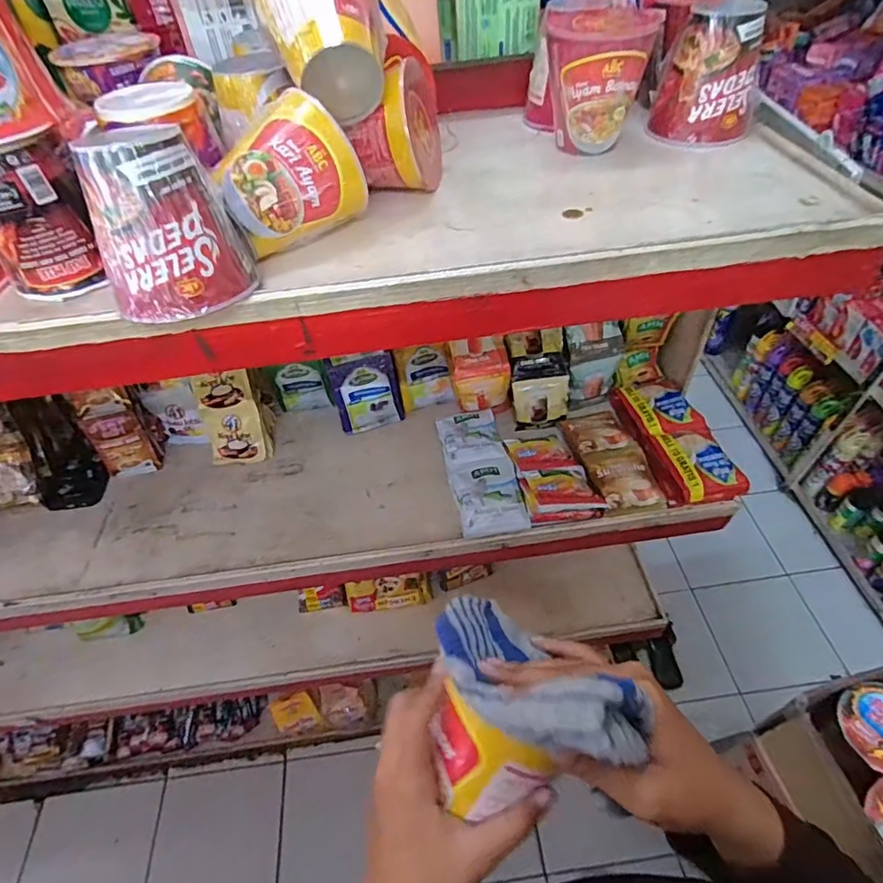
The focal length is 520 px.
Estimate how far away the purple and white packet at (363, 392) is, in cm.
81.2
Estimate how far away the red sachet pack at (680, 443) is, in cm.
75.3
